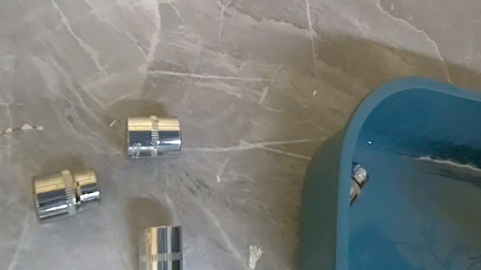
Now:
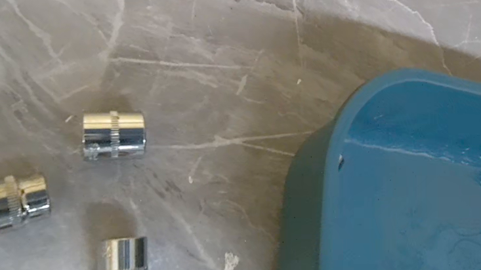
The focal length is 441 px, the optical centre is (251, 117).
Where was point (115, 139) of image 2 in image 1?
[155, 140]
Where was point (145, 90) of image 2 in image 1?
[178, 98]
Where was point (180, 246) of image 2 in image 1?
[209, 237]
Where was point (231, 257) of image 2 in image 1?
[255, 250]
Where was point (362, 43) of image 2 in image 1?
[372, 59]
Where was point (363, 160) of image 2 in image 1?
[374, 164]
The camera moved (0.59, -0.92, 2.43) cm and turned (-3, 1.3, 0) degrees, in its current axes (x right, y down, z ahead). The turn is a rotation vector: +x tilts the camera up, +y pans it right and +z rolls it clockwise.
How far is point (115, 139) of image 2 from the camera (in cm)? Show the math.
Match in image 1: (155, 140)
Lens distortion: small
With the camera's turn undone = (155, 140) rotated by (3, -1.3, 0) degrees = (145, 117)
Disparity in x = 145 - 115 = 30 px
Pixels from centre = 145 - 251 = -106 px
Depth = (focal length * move right - pixels from centre * move ahead) / disparity = (441 * 0.59 - (-106) * 2.43) / 30 = (260.19 - (-257.58)) / 30 = 517.77 / 30 = 17.3 cm
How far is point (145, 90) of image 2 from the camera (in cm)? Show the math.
Match in image 1: (178, 98)
Lens distortion: small
With the camera's turn undone = (178, 98) rotated by (3, -1.3, 0) degrees = (167, 75)
Disparity in x = 167 - 145 = 22 px
Pixels from centre = 167 - 251 = -84 px
Depth = (focal length * move right - pixels from centre * move ahead) / disparity = (441 * 0.59 - (-84) * 2.43) / 22 = (260.19 - (-204.12)) / 22 = 464.31 / 22 = 21.1 cm
